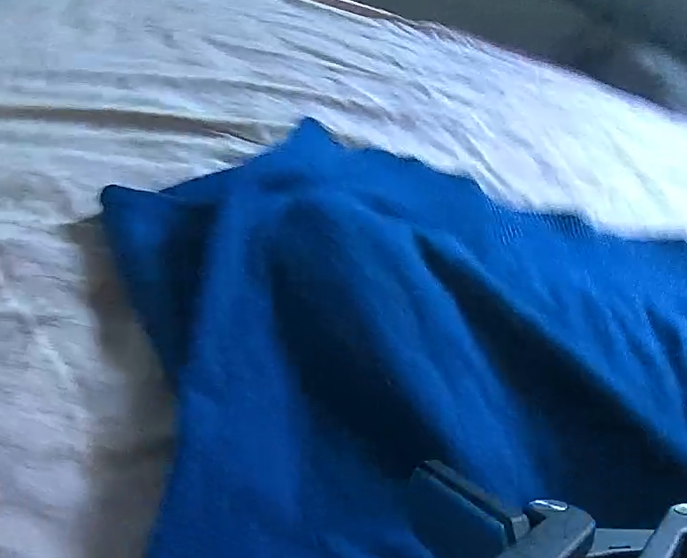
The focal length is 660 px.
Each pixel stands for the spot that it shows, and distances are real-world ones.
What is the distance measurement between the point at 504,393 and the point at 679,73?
115.1cm

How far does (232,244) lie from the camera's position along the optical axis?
23.2 cm

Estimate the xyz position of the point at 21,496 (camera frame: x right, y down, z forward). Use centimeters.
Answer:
(-8.4, 5.8, 15.3)

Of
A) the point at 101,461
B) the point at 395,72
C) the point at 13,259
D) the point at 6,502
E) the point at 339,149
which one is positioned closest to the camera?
the point at 6,502

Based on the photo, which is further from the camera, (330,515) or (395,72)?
(395,72)

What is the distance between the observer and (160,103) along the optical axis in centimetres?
34.2

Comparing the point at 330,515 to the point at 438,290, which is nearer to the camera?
the point at 330,515

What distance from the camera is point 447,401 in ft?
0.668

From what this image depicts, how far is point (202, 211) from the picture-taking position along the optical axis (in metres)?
0.250

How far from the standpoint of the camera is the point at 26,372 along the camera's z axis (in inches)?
7.24

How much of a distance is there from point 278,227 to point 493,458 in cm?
11.3

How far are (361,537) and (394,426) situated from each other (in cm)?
3.6

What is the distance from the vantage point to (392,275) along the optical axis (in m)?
0.233

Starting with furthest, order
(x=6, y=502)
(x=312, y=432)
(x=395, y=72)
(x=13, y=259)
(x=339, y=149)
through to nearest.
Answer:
(x=395, y=72)
(x=339, y=149)
(x=13, y=259)
(x=312, y=432)
(x=6, y=502)

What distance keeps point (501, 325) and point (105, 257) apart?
0.490ft

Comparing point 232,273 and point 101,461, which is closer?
point 101,461

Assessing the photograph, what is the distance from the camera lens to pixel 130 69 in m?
0.370

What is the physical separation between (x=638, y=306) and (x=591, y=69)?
1.160m

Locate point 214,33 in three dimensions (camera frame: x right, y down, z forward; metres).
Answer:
(-0.090, -0.184, 0.460)

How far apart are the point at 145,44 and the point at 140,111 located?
0.394 ft

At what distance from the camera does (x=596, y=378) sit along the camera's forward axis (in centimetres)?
22.9

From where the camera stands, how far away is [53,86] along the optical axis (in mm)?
327

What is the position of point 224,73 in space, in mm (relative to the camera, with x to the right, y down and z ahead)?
(-72, -131, 402)
